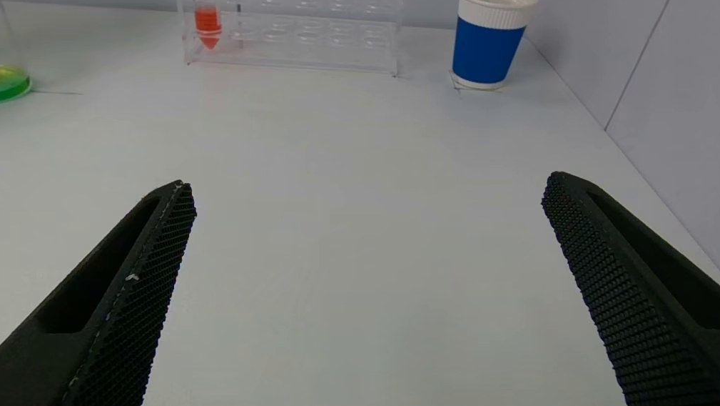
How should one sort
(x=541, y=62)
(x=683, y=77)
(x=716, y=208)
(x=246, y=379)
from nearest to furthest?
(x=246, y=379), (x=716, y=208), (x=683, y=77), (x=541, y=62)

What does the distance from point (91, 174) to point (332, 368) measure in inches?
9.50

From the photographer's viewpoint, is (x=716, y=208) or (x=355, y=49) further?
(x=355, y=49)

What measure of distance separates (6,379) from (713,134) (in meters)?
0.409

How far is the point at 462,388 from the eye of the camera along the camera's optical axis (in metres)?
0.232

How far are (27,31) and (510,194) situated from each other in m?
0.590

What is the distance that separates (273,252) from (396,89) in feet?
0.878

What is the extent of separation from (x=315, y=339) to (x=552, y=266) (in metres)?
0.163

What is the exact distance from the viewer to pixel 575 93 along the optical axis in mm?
523

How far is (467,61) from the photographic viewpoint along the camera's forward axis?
495mm

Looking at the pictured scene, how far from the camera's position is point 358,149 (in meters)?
0.399

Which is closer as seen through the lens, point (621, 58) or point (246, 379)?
point (246, 379)

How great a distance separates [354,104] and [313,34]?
17.3cm

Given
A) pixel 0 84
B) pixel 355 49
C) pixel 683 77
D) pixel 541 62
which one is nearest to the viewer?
pixel 683 77

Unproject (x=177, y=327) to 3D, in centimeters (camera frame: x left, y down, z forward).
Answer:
(9.8, 6.7, 24.3)

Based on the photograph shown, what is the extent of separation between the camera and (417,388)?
0.230 m

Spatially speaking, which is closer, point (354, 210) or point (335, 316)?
point (335, 316)

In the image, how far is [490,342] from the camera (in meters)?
0.256

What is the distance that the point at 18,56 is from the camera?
16.46 inches

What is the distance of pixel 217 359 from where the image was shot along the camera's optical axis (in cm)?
23.1

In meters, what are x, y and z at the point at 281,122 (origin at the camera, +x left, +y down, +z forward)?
(0.072, -0.073, 0.423)

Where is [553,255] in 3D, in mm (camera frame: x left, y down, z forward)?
(-127, 35, 314)

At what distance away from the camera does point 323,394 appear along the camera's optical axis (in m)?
0.222
